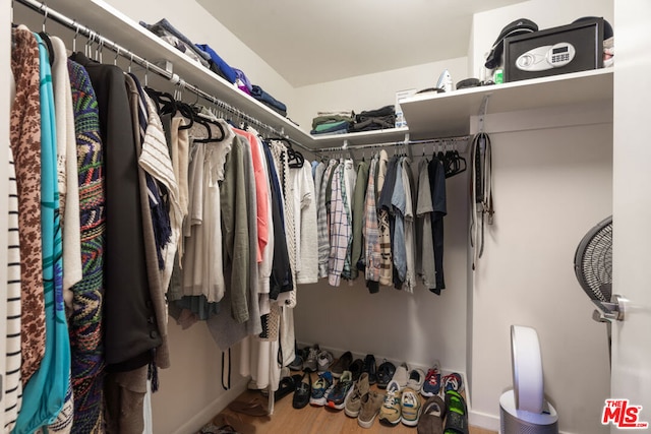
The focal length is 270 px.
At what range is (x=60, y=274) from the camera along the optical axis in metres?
0.51

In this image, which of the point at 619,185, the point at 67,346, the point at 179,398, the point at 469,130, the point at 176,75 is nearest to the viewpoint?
the point at 67,346

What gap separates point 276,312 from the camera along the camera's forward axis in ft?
4.50

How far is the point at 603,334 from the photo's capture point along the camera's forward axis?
136 centimetres

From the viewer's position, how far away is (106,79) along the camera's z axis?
654 mm

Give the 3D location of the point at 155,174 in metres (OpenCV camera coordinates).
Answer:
(-0.43, -0.11, 0.68)

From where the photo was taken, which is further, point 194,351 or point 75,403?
point 194,351

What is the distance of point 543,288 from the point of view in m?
1.45

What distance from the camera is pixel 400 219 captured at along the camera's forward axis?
162 cm

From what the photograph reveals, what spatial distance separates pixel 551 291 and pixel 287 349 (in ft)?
4.87

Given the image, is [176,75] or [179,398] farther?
[179,398]

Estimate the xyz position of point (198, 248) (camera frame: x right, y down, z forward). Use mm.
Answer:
(-461, 115, 977)

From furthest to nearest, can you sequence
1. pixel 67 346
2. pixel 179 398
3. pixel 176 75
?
pixel 179 398 → pixel 176 75 → pixel 67 346

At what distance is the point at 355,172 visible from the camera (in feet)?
6.15

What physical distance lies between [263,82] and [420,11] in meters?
1.20

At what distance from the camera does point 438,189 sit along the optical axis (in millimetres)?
1611

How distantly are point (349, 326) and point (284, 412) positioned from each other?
85 centimetres

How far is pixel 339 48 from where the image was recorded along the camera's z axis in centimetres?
196

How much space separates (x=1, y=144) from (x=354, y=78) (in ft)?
7.60

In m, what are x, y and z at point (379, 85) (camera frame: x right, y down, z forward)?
(0.46, -1.10, 2.25)

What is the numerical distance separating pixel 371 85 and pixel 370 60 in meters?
0.22

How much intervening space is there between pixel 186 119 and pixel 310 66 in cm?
152

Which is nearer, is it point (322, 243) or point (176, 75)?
point (176, 75)
